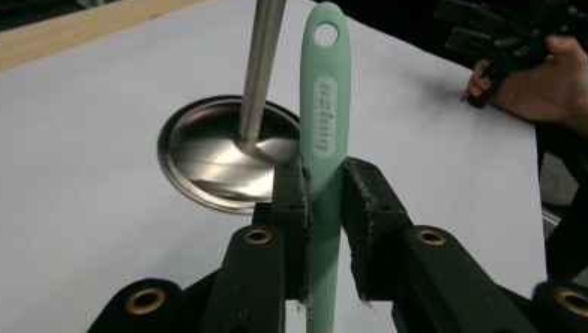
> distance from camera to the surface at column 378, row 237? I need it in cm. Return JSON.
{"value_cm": 7.6}
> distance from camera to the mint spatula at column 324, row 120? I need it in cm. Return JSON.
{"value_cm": 9.5}
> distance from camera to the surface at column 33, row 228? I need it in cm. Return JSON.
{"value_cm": 21.1}
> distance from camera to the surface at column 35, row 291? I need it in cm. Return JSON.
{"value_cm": 18.8}
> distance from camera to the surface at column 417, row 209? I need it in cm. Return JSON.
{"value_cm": 30.3}
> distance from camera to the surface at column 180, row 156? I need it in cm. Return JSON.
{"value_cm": 27.0}
